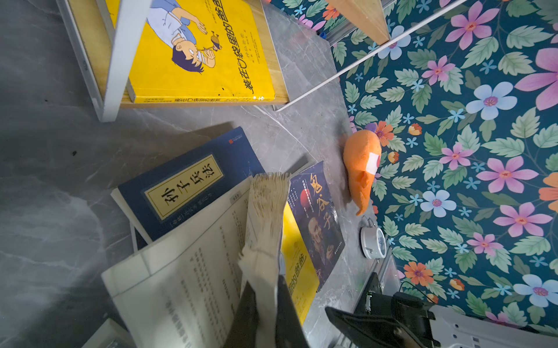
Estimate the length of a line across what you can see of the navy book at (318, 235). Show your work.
Real size ≈ 20.9 cm
Opposite edges: (302, 171), (329, 274)
Apparent size = √((329 − 302)² + (274 − 171)²) = 106 px
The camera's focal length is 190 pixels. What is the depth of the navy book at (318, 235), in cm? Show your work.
Distance from the camera = focal length × real size / apparent size = 190 × 20.9 / 106 = 37.5 cm
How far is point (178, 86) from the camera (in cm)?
20.7
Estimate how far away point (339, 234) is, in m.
0.459
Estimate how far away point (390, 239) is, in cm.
76.1
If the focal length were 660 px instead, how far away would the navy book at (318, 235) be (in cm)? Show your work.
Distance from the camera = focal length × real size / apparent size = 660 × 20.9 / 106 = 130.1 cm
